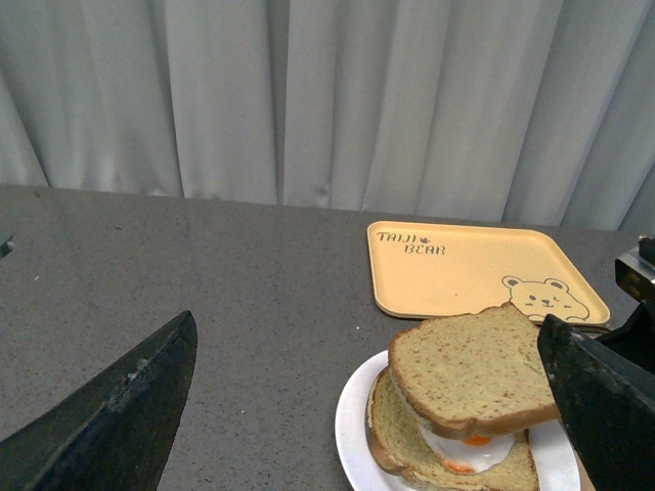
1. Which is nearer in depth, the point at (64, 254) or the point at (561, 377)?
The point at (561, 377)
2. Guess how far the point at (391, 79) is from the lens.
60.6 cm
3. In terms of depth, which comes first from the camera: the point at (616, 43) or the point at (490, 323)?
The point at (490, 323)
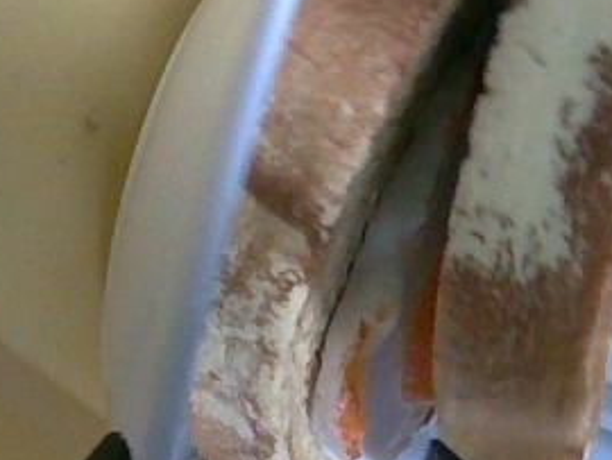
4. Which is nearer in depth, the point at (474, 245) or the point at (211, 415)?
The point at (474, 245)
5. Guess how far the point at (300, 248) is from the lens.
10.8 cm
